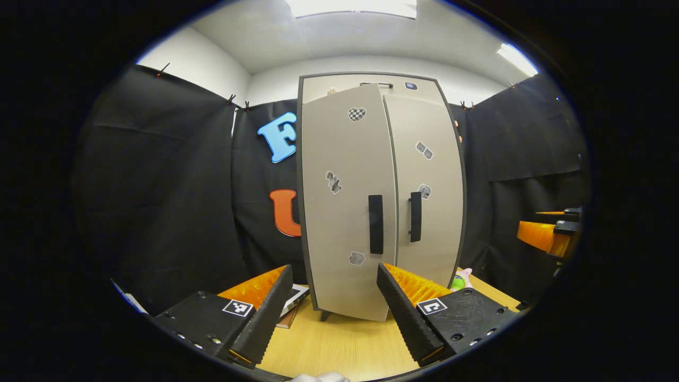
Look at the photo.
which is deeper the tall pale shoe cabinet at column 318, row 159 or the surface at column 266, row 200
surface at column 266, row 200

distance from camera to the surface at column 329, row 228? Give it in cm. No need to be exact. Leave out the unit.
40

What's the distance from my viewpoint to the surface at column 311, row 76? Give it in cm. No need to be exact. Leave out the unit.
46

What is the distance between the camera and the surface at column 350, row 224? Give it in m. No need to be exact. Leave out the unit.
0.37

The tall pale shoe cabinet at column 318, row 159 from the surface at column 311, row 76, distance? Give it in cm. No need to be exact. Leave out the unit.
38

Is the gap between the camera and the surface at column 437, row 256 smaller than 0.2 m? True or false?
false

